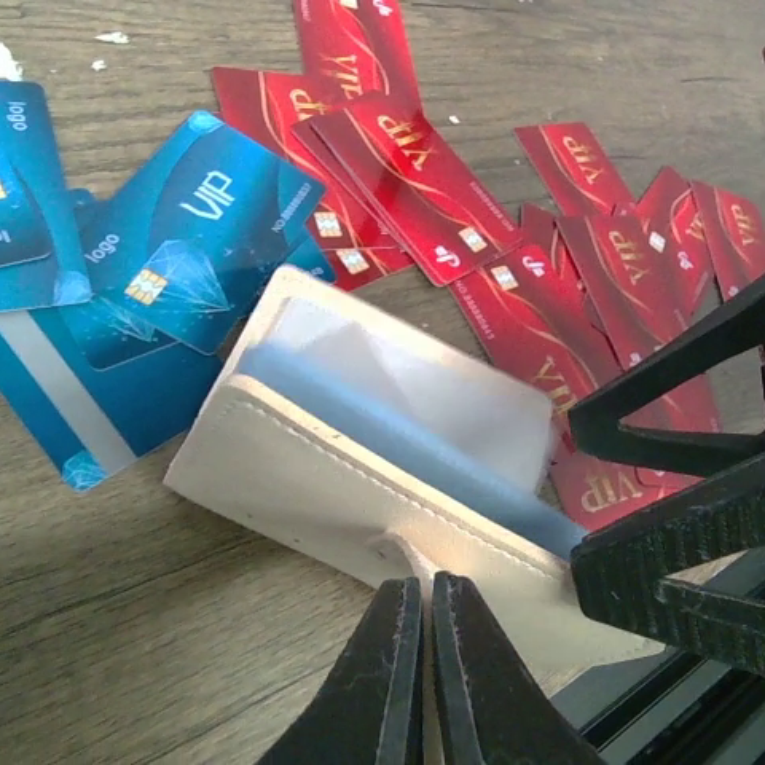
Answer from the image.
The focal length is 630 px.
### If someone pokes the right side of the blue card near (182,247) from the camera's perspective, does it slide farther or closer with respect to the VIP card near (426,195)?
farther

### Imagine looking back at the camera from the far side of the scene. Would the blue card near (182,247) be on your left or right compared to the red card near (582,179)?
right

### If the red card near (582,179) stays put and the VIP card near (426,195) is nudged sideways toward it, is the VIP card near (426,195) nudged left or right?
right

